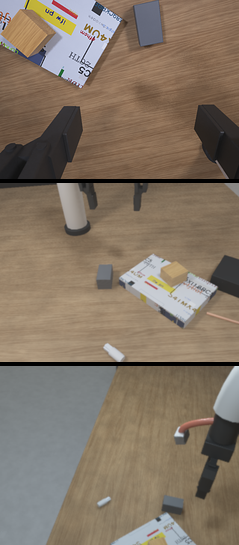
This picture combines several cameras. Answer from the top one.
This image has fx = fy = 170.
What's the camera's distance to the block at (28, 32)? Answer in mm. Roughly is fine. Tell me briefly.
It's roughly 216 millimeters from the lens.
At what distance from the camera does the box at (60, 12) appear? Answer in mm. Roughly is fine. Tell me briefly.
I'd say 232 millimeters.
Distance of point (137, 80) from camera < 600 millimeters? Reply YES or NO.
YES
Point (109, 146) from point (31, 25), distance? Answer in mm. Roughly is fine. Tell me briefly.
My estimate is 268 millimeters.
How far is the box at (60, 12) from the block at (28, 32)? Answer in mm. Roughly is fine. Tell me briefly.
It's about 51 millimeters.
From where the camera stands, is point (109, 146) or point (79, 59) closer? Tell me briefly.
Should be point (79, 59).
